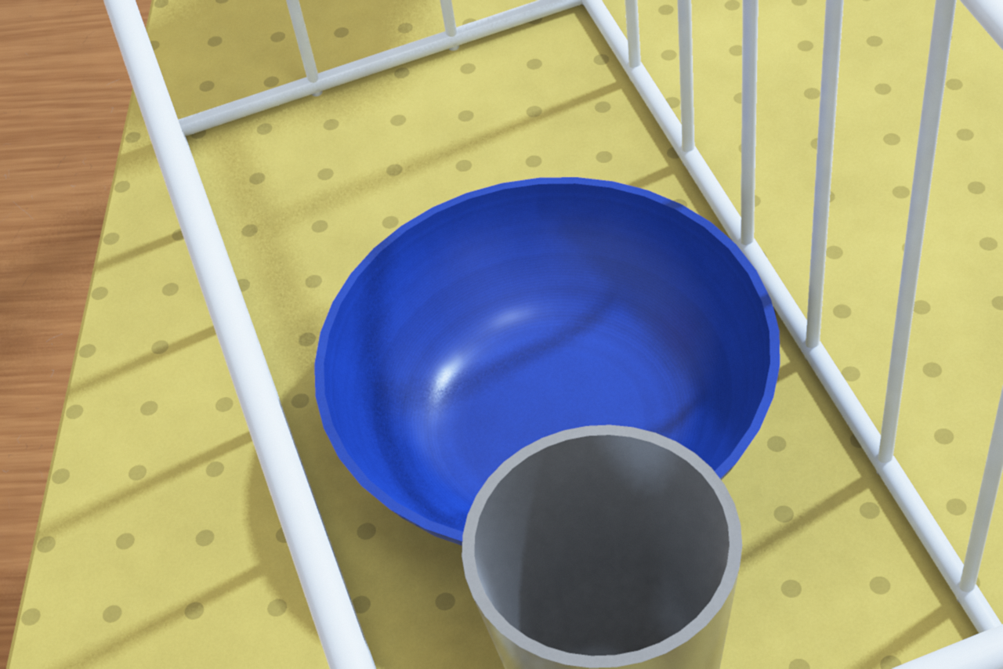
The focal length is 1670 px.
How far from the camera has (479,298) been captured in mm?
580

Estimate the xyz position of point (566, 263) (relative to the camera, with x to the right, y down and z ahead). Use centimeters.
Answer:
(2.2, -2.5, 58.0)

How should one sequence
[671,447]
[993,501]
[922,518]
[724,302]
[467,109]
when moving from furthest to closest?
[467,109], [724,302], [922,518], [993,501], [671,447]

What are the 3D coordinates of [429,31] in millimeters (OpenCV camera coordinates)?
(-30, -125, 689)

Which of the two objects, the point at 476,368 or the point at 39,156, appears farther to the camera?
the point at 39,156

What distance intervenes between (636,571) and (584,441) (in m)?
0.06

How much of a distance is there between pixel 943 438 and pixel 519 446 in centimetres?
13.8

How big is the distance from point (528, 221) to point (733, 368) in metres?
0.09

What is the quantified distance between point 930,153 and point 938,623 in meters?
0.16

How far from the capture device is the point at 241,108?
0.66 metres

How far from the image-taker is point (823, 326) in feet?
1.89

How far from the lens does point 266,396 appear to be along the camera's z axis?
1.040 ft

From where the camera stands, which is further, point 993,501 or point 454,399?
point 454,399

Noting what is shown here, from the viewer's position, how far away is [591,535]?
1.482ft

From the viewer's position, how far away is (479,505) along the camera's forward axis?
41.2 centimetres

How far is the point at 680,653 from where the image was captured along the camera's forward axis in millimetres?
388

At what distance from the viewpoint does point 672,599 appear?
46.2cm

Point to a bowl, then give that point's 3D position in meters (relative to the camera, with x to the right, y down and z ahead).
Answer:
(539,339), at (0.013, 0.002, 0.579)
